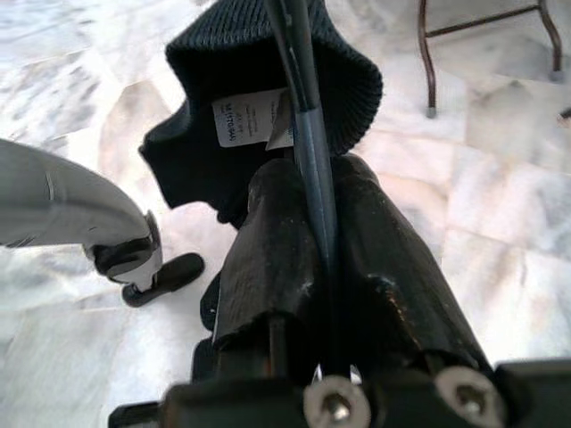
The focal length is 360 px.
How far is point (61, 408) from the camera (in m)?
0.67
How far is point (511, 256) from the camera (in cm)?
77.1
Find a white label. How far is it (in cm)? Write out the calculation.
Location: (253, 119)
Endpoints: (249, 93), (257, 143)
Apparent size = √((257 - 249)² + (143 - 93)²) = 51 px
True size ≈ 1.8 cm
Distance = focal length × true size / apparent size = 360 × 1.8 / 51 = 12.7 cm
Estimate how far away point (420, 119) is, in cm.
90.3
